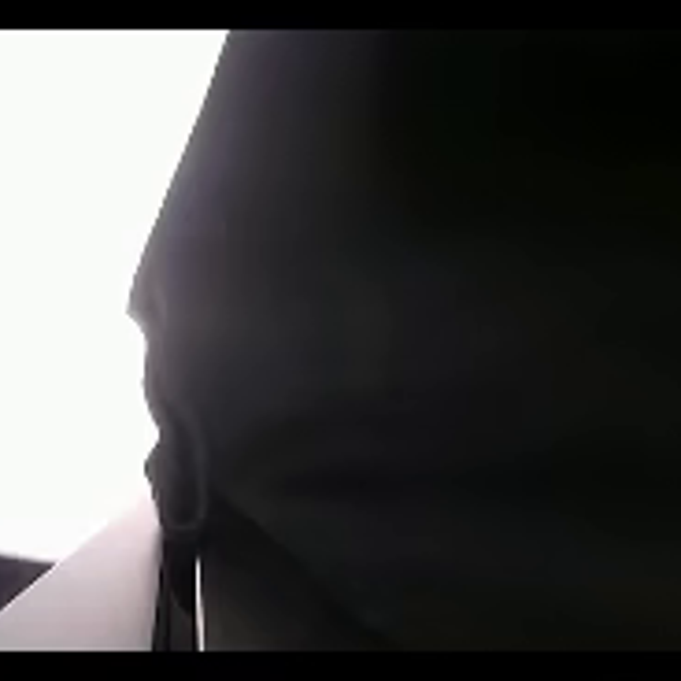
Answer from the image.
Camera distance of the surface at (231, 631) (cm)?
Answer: Approx. 10.5 cm.
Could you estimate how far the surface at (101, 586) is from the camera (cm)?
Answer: Approx. 11.2 cm.
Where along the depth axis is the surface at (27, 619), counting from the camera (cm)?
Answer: Approx. 10.2 cm.
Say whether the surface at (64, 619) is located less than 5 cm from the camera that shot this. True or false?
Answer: False.
